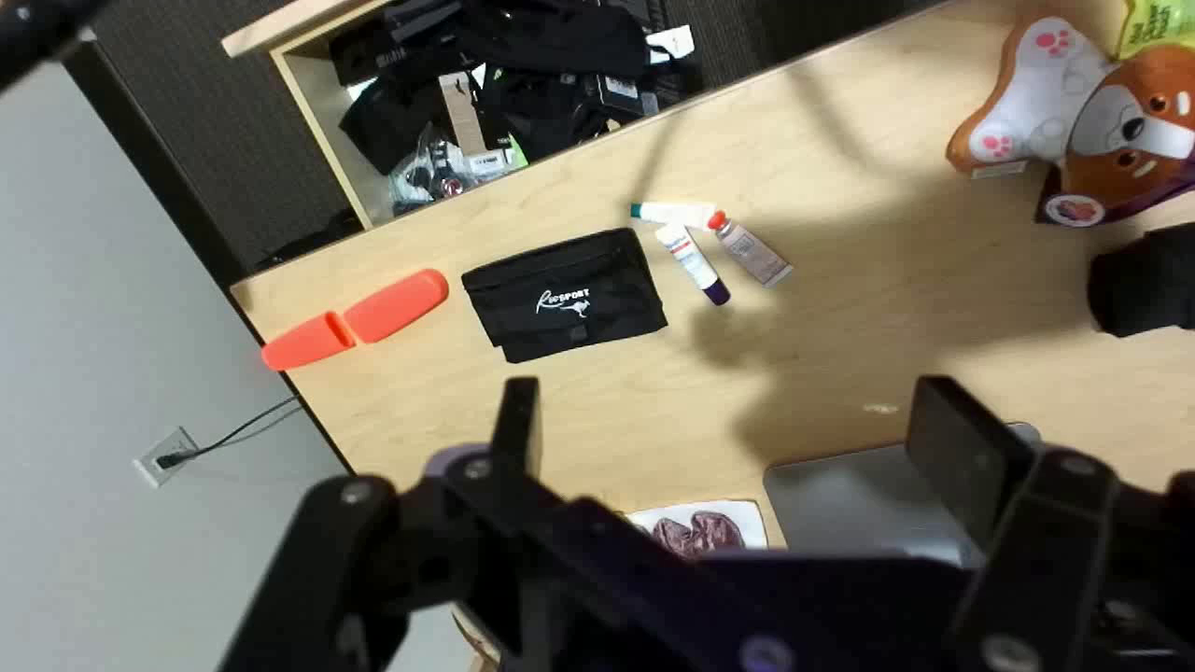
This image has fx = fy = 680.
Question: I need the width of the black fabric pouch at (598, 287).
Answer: That'd be about 0.099 metres.

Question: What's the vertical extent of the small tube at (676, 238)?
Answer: I'd say 0.015 metres.

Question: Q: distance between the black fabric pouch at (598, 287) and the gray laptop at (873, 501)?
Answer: About 0.332 metres, straight-line.

